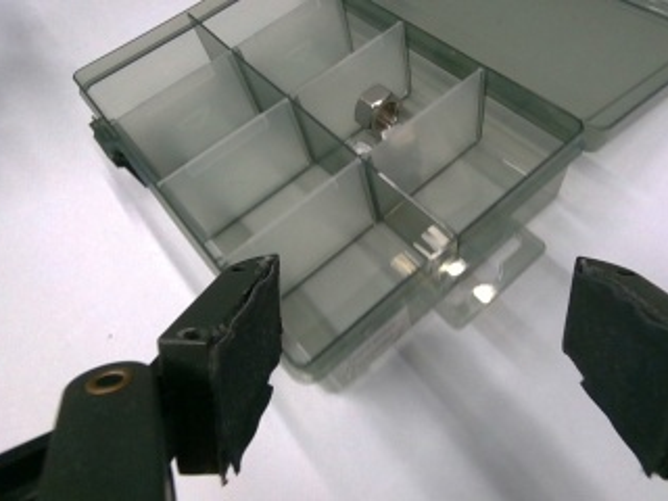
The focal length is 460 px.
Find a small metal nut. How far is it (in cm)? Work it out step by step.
Position in the image: (378, 105)
Endpoints: (361, 125), (392, 94)
Apparent span = sqrt((392 - 361)^2 + (125 - 94)^2) = 44 px
Real span ≈ 2.1 cm
Distance from the camera = focal length * real span / apparent span = 460 * 2.1 / 44 = 22.0 cm
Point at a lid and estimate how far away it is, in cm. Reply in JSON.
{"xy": [593, 53], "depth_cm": 23.0}
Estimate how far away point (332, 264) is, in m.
0.193
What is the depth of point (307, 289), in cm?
19.0
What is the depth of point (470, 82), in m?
0.181
